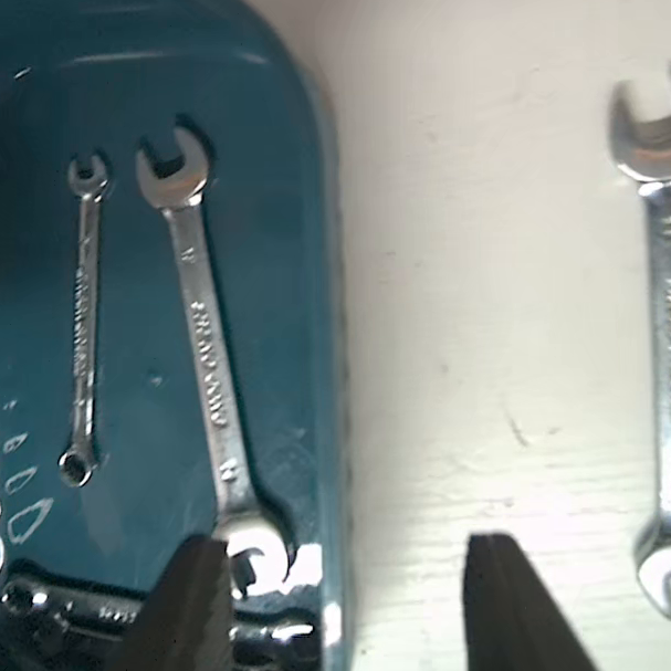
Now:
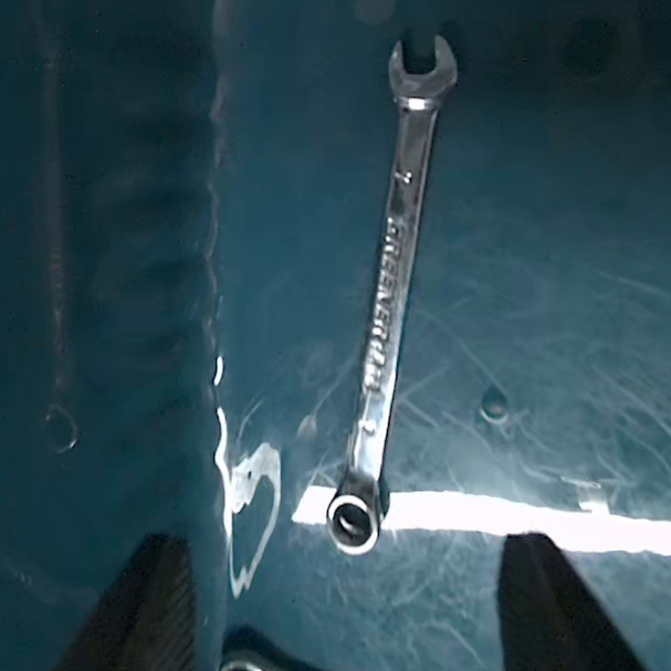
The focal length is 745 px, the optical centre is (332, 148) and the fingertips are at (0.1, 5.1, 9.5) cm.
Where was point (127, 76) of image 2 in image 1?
out of view
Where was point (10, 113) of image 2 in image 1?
out of view
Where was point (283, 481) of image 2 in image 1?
[35, 451]
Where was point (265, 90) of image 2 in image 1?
[1, 195]
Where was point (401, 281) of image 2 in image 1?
[90, 304]
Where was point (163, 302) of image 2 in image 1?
out of view
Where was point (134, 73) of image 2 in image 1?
out of view
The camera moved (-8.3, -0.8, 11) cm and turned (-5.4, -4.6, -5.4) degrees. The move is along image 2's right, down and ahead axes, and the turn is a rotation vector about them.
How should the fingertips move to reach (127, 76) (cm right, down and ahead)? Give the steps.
Same point in image 1: out of view, so can't triangulate
Depth by eye ≈ 14.9 cm
Right of the camera = (x - centre x) · depth / focal length = (127 - 332) · 14.9 / 745 = -4.1 cm
Down from the camera = (y - centre y) · depth / focal length = (76 - 148) · 14.9 / 745 = -1.4 cm
From the fingertips = (right, down, depth) - fingertips = (-4.1, -1.4, 14.9) - (0.1, 5.1, 9.5) = (-4.2, -6.5, 5.4) cm
Is that point where the fingertips would close? no
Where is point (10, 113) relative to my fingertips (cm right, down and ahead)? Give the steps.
Same point in image 1: out of view, so can't triangulate
Depth by eye ≈ 12.5 cm
Right of the camera = (x - centre x) · depth / focal length = (10 - 332) · 12.5 / 745 = -5.4 cm
Down from the camera = (y - centre y) · depth / focal length = (113 - 148) · 12.5 / 745 = -0.6 cm
From the fingertips = (right, down, depth) - fingertips = (-5.4, -0.6, 12.5) - (0.1, 5.1, 9.5) = (-5.5, -5.7, 3.0) cm
Is that point where the fingertips would close? no
